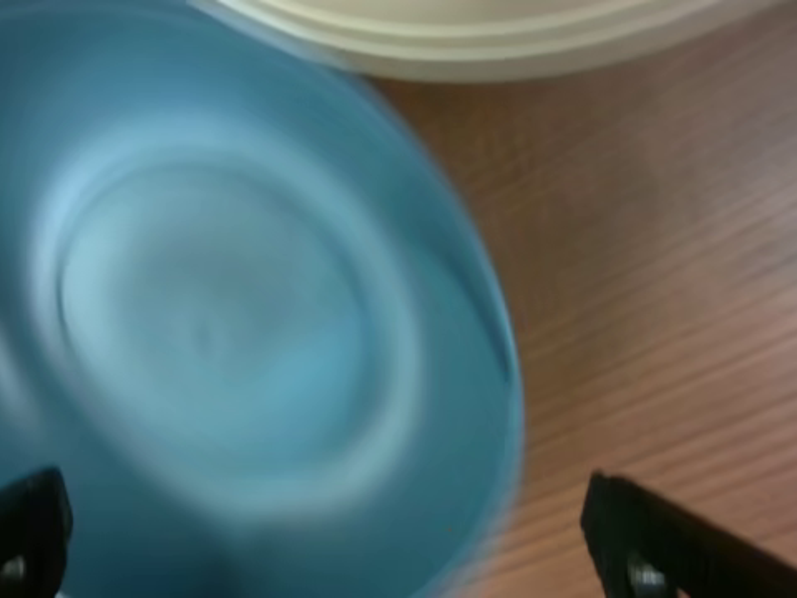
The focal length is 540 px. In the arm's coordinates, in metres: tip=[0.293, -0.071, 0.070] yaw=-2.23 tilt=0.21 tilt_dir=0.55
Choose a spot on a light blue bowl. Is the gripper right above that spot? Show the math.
Light blue bowl: pixel (163, 293)
Going straight down, the gripper lands at: (393, 319)
Offset right in the picture: about -0.080 m
Offset up in the picture: about 0.002 m
Picture right, in the arm's axes = (cos(yaw), sin(yaw)) = (cos(-2.23), sin(-2.23)) = (-0.612, -0.790)
Picture up, in the arm's axes = (-sin(yaw), cos(yaw)) = (0.790, -0.612)
Move = offset right * picture right + offset up * picture up = -0.080 * (-0.612, -0.790) + 0.002 * (0.790, -0.612) = (0.051, 0.062) m
New position = tip + move = (0.293, -0.071) + (0.051, 0.062) = (0.344, -0.009) m
Distance to move = sqrt(0.051^2 + 0.062^2) = 0.080 m
Lined up (within 0.02 m)? 0.080 >= 0.02, so no
